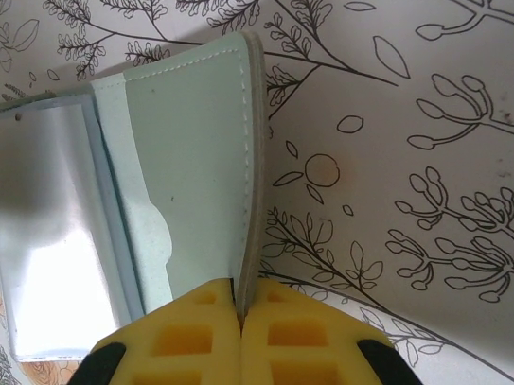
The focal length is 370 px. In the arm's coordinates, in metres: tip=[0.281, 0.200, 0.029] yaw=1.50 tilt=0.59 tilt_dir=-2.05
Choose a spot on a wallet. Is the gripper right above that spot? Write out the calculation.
Wallet: at (124, 182)
Spot straight below the gripper: (271, 267)
Offset right in the image ≈ -0.049 m
Offset up in the image ≈ 0.022 m
Image right, in the arm's axes = (cos(yaw), sin(yaw)) = (cos(1.50), sin(1.50)) = (0.071, 0.997)
Image up, in the arm's axes = (-sin(yaw), cos(yaw)) = (-0.997, 0.071)
Move = offset right × image right + offset up × image up = -0.049 × (0.071, 0.997) + 0.022 × (-0.997, 0.071) = (-0.025, -0.047) m
Goal = tip + move = (0.281, 0.200) + (-0.025, -0.047) = (0.256, 0.153) m
Distance to move = √((-0.025)² + (-0.047)²) = 0.053 m
Lined up (within 0.02 m)? 0.053 ≥ 0.02, so no
